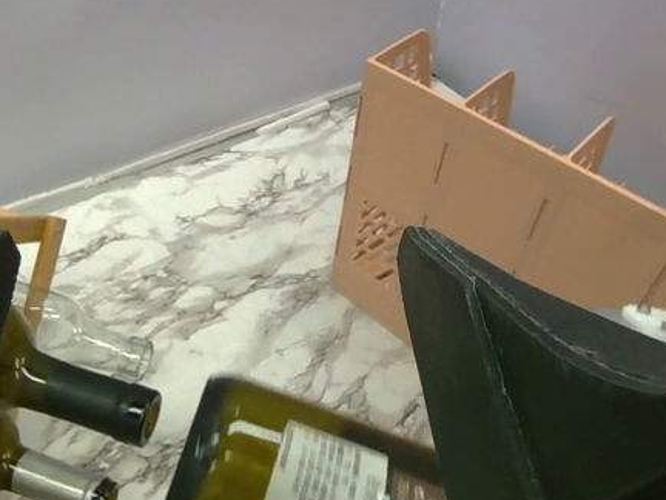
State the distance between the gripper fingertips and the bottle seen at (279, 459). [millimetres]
around 157 millimetres
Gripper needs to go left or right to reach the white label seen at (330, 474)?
right
